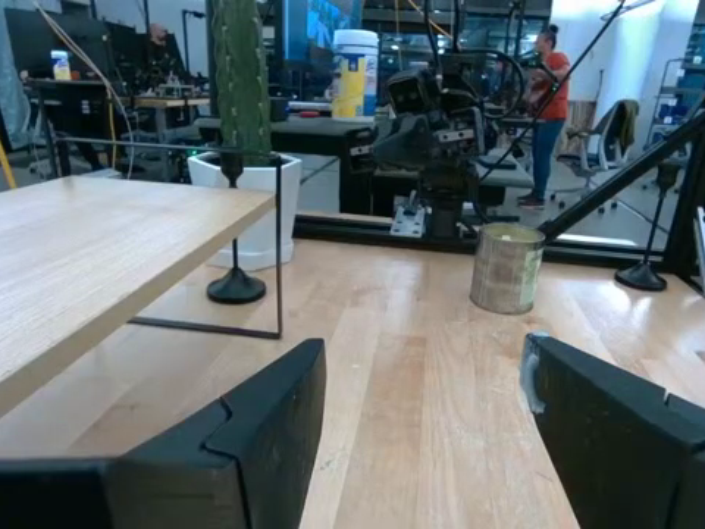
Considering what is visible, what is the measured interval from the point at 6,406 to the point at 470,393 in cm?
33.2

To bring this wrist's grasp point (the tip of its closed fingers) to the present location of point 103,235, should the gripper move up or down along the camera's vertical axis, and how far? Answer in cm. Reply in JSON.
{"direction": "up", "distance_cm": 3.7}

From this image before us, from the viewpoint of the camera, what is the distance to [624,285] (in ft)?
2.137

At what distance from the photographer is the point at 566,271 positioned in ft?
2.295

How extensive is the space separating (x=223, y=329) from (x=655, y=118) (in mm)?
4530

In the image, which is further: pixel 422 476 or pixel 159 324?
pixel 159 324

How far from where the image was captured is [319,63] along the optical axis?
47.86 inches

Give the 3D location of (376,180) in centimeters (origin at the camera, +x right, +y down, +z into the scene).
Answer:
(5.7, -19.5, 110.3)

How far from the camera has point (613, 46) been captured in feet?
12.504

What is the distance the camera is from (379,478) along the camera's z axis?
12.23 inches

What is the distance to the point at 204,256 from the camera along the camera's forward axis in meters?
0.291

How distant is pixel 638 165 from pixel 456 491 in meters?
0.585

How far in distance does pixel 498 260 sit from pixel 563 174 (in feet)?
12.357

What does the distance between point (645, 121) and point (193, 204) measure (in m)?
4.544

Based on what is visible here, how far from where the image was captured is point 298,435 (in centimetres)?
8.3

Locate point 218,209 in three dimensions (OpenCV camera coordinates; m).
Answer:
(-0.100, -0.041, 0.362)

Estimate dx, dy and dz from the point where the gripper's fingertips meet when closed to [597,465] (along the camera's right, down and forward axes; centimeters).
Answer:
(2.4, 1.2, -3.4)

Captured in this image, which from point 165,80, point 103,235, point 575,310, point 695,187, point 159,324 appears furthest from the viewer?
point 165,80

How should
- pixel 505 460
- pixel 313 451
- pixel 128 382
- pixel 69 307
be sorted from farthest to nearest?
pixel 128 382 > pixel 505 460 > pixel 69 307 > pixel 313 451

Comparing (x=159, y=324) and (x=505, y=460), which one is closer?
(x=505, y=460)

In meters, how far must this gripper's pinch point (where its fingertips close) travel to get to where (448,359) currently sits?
0.360

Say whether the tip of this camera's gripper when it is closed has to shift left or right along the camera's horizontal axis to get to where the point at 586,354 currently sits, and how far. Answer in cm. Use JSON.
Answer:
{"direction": "right", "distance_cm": 3.0}

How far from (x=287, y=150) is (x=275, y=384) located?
1.111 metres

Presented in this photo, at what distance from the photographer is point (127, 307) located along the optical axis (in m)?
0.217

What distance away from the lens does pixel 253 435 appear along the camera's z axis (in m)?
0.064

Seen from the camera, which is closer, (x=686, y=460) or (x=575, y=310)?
(x=686, y=460)

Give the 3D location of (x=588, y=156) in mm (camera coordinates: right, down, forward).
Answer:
(1955, -895, 3836)
